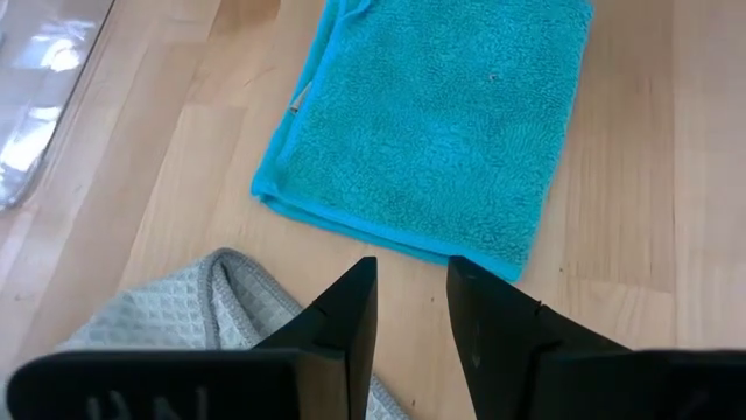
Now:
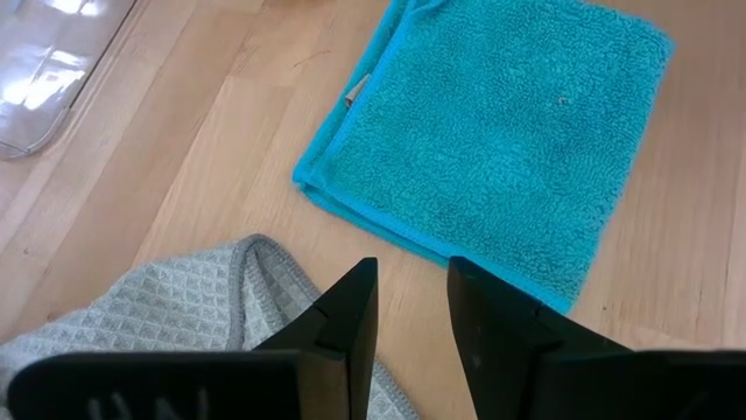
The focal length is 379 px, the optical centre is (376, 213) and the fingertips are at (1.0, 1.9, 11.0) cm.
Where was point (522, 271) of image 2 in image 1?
[468, 244]
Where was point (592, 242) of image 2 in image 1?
[533, 206]
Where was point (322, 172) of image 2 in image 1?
[275, 180]
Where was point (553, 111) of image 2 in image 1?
[485, 88]
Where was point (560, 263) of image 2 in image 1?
[503, 231]
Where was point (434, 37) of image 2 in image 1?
[366, 37]
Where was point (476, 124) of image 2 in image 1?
[415, 112]
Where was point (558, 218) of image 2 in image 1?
[498, 189]
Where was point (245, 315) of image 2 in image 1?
[218, 325]
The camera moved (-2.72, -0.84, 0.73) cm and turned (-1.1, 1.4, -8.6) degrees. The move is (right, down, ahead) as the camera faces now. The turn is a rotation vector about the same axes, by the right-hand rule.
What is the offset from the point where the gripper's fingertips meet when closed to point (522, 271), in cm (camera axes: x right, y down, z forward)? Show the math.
In image 1: (468, 244)
Lens distortion: small
Corrected for the turn = (468, 244) rotated by (1.1, -1.4, 8.6) degrees = (453, 249)
Disparity in x = 453 - 522 = -69 px
Pixels from centre = 453 - 376 = 77 px
Depth = (focal length · move right - pixels from centre · move ahead) / disparity = (379 · (-2.72) - 77 · 0.73) / (-69) = (-1030.88 - 56.21) / (-69) = -1087.09 / (-69) = 15.8 cm
Right of the camera = (x - centre x) · depth / focal length = (522 - 376) · 15.8 / 379 = 6.1 cm
Down from the camera = (y - centre y) · depth / focal length = (271 - 213) · 15.8 / 379 = 2.4 cm
Offset = (right, down, depth) - fingertips = (6.1, 2.4, 15.8) - (1.0, 1.9, 11.0) = (5.1, 0.5, 4.8) cm
Between the fingers? no
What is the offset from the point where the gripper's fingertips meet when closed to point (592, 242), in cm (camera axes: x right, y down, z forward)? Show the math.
In image 1: (533, 206)
Lens distortion: small
Corrected for the turn = (533, 206) rotated by (1.1, -1.4, 8.6) degrees = (522, 221)
Disparity in x = 522 - 592 = -70 px
Pixels from centre = 522 - 376 = 146 px
Depth = (focal length · move right - pixels from centre · move ahead) / disparity = (379 · (-2.72) - 146 · 0.73) / (-70) = (-1030.88 - 106.58) / (-70) = -1137.46 / (-70) = 16.2 cm
Right of the camera = (x - centre x) · depth / focal length = (592 - 376) · 16.2 / 379 = 9.2 cm
Down from the camera = (y - centre y) · depth / focal length = (242 - 213) · 16.2 / 379 = 1.2 cm
Offset = (right, down, depth) - fingertips = (9.2, 1.2, 16.2) - (1.0, 1.9, 11.0) = (8.2, -0.7, 5.2) cm
Between the fingers? no
